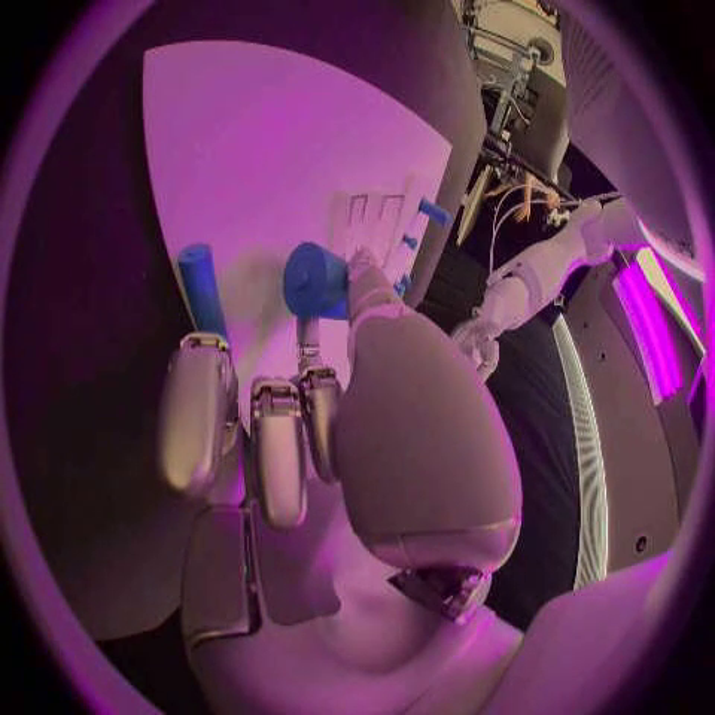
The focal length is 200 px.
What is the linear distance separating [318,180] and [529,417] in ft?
5.530

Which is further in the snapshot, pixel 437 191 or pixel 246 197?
pixel 437 191

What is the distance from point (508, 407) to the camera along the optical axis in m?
1.089

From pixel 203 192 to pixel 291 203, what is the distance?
0.172 feet

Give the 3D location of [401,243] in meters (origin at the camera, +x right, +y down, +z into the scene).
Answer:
(0.068, -0.127, 0.259)

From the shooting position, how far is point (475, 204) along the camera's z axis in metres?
1.359

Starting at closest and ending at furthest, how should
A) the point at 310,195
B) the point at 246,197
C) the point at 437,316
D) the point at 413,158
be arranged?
the point at 246,197
the point at 310,195
the point at 413,158
the point at 437,316

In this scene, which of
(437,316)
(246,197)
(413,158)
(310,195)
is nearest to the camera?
(246,197)

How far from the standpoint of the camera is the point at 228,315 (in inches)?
4.10

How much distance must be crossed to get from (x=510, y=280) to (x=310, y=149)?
0.422 metres

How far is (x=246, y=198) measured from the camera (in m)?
0.079

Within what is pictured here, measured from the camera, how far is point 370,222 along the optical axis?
154 mm

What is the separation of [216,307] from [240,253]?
0.031m

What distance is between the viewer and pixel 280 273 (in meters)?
0.123

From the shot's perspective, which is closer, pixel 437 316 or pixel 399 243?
pixel 399 243

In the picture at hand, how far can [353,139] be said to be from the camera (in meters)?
0.108

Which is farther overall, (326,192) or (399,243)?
(399,243)

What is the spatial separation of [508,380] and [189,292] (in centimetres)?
168.8

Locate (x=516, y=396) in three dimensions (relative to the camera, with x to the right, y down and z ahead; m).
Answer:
(1.179, 0.235, 1.150)

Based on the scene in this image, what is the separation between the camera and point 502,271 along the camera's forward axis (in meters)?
0.350

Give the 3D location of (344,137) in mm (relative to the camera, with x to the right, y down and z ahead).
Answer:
(-5, -116, 102)

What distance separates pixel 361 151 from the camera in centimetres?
11.9
